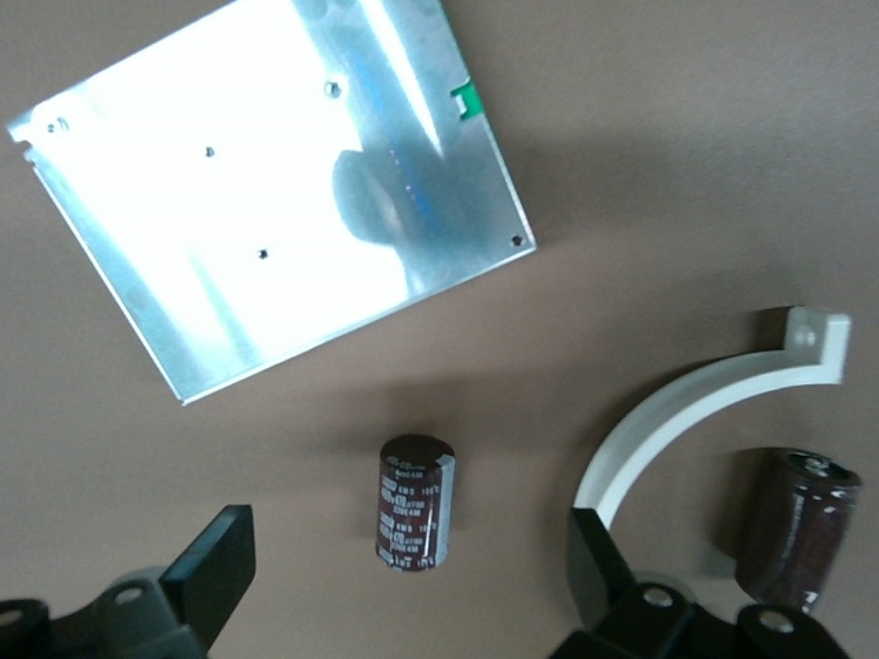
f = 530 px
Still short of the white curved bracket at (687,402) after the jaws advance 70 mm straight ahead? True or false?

False.

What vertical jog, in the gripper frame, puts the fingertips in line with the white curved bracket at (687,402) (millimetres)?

Up: 34 mm.

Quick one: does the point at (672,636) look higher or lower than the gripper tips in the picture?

Lower.

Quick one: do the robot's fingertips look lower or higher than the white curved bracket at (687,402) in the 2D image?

Lower.

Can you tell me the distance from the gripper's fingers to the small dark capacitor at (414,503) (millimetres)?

37 mm.

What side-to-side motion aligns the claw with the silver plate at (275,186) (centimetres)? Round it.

Left: 4 cm.

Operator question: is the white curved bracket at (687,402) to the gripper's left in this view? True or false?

False.

